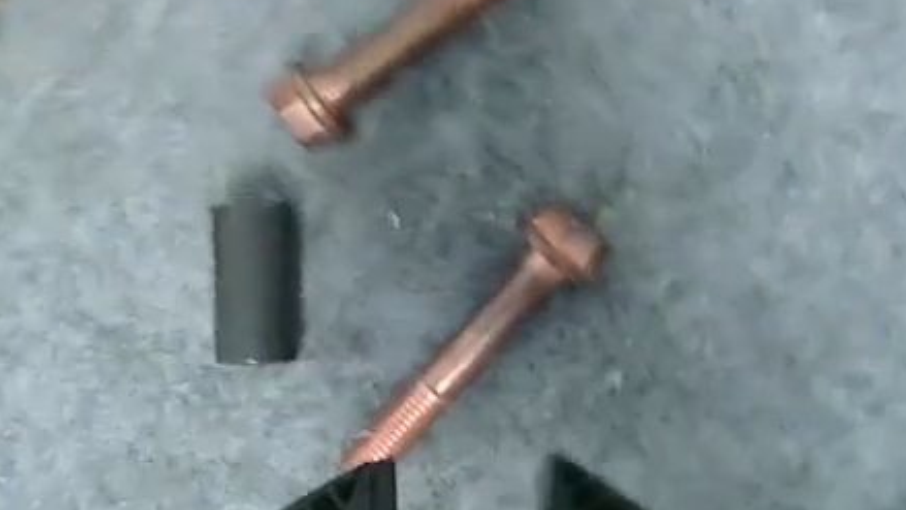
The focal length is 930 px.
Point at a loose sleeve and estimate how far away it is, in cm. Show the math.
Pixel: (256, 279)
Opposite edges: (213, 278), (300, 276)
Size in the image = √((300 - 213)² + (278 - 276)²) = 87 px
True size ≈ 1.8 cm
Distance = focal length · true size / size in the image = 930 · 1.8 / 87 = 19.2 cm
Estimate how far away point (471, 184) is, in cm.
19.9
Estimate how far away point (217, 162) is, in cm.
21.4
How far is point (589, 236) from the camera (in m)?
0.180
